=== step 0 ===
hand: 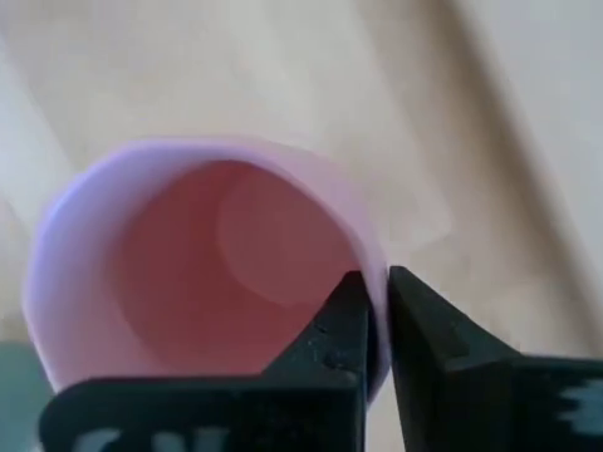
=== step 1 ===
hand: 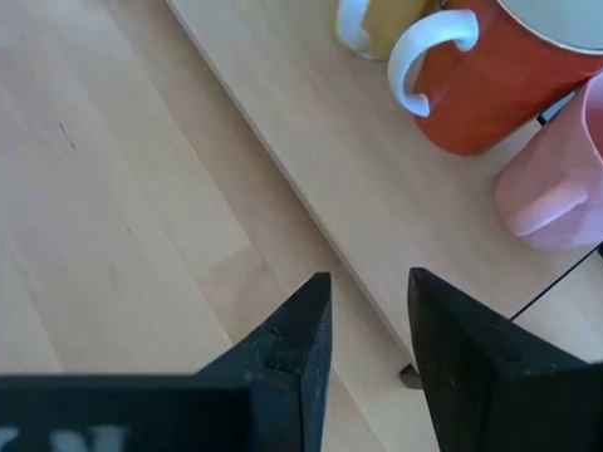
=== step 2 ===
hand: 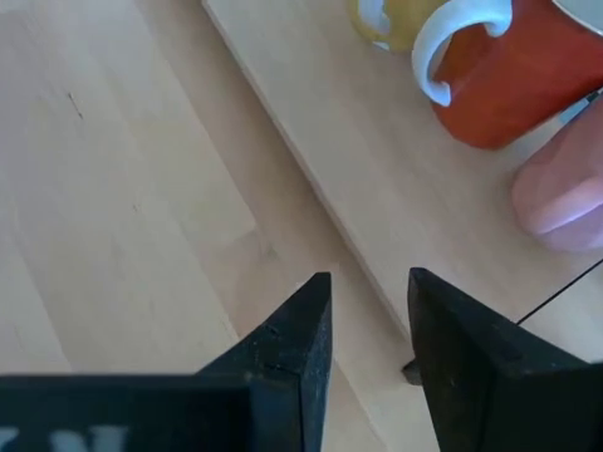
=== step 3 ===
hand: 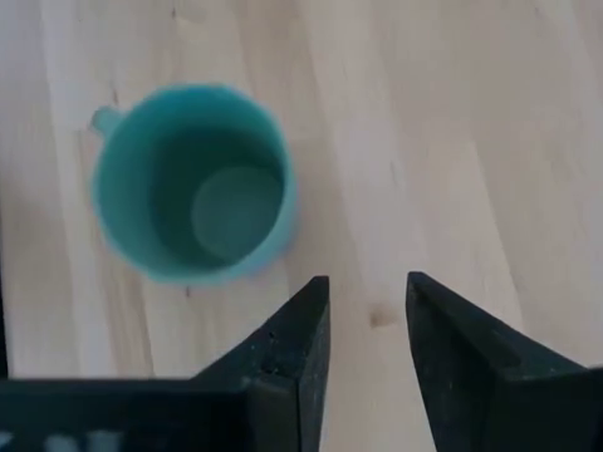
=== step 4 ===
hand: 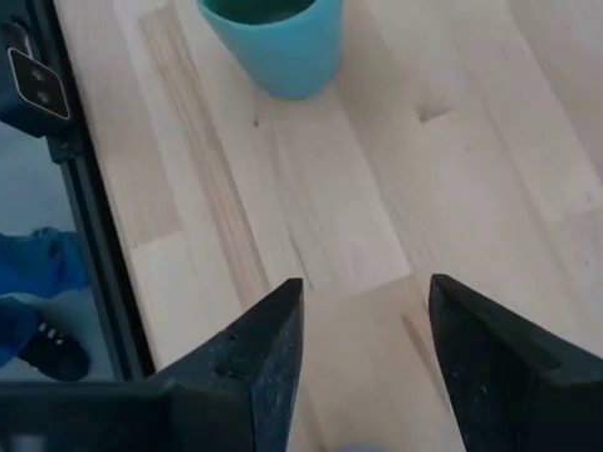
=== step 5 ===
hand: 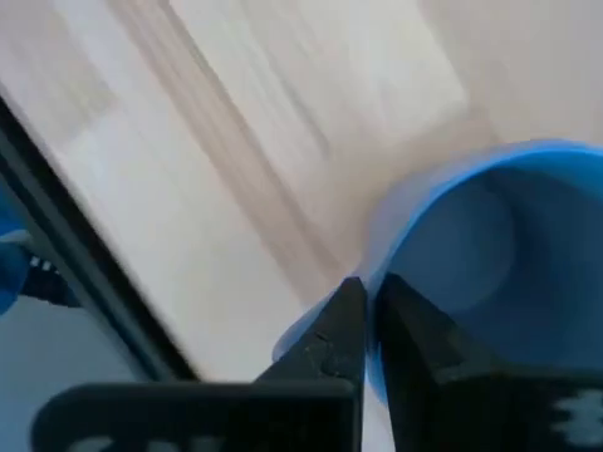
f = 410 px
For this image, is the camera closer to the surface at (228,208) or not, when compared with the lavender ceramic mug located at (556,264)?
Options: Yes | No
No
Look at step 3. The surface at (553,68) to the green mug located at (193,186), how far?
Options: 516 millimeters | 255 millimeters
255 millimeters
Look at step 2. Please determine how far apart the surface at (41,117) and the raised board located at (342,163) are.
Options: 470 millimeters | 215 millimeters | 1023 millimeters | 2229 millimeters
215 millimeters
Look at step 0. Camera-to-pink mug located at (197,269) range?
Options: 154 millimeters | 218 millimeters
154 millimeters
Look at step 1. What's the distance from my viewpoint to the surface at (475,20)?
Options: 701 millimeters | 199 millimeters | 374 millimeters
199 millimeters
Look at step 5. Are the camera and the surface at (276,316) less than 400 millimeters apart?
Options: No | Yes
Yes
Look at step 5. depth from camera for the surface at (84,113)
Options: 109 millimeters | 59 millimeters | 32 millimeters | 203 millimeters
203 millimeters
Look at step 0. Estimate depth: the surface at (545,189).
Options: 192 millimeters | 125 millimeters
192 millimeters
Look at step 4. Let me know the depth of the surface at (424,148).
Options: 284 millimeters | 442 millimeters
284 millimeters
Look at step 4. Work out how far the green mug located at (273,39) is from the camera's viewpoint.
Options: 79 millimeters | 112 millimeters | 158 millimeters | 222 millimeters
222 millimeters
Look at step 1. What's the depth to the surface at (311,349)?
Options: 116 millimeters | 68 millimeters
68 millimeters
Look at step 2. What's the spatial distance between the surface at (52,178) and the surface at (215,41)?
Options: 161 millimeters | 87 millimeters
161 millimeters
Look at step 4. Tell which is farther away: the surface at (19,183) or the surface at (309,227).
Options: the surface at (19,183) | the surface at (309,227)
the surface at (19,183)
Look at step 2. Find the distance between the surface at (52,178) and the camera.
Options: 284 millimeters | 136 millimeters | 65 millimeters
284 millimeters
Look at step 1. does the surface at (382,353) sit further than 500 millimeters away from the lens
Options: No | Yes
No
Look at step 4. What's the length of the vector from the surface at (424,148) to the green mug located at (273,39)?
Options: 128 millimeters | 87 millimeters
128 millimeters
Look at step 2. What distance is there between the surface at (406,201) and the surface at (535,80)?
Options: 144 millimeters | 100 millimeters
100 millimeters
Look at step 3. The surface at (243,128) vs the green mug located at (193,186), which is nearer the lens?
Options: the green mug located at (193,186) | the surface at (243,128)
the surface at (243,128)
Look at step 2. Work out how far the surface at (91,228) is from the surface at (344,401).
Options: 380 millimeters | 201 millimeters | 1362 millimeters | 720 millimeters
201 millimeters
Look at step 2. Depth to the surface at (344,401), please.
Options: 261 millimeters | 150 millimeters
261 millimeters
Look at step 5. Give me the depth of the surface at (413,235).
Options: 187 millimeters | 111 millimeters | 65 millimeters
187 millimeters
